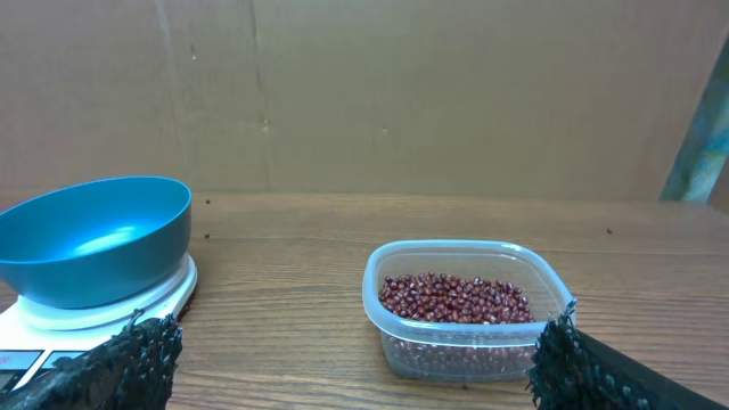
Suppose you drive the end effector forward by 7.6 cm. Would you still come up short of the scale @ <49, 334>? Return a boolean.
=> true
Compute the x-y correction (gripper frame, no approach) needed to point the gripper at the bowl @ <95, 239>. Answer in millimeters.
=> 293 mm left, 131 mm down
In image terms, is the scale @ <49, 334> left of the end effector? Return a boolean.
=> true
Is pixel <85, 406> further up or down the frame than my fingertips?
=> down
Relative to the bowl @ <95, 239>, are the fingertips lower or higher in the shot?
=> lower
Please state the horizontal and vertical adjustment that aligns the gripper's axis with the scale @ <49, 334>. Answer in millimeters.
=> 262 mm left, 156 mm down
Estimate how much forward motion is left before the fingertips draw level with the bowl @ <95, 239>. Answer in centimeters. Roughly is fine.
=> 27 cm
